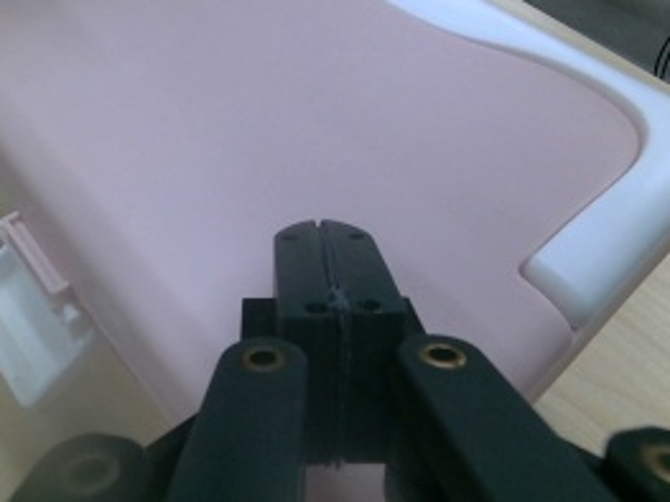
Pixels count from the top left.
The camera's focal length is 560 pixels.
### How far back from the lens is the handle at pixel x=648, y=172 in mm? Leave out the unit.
143

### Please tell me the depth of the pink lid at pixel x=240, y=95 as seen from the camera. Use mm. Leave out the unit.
156

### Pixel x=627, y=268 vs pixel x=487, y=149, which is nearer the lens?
pixel x=627, y=268

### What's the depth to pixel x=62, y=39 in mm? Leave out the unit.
158

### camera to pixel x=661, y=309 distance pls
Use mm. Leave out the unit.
310

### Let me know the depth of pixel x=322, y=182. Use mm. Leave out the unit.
132

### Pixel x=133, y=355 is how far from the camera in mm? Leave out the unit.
102

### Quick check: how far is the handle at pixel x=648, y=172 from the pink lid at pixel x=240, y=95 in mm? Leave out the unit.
106

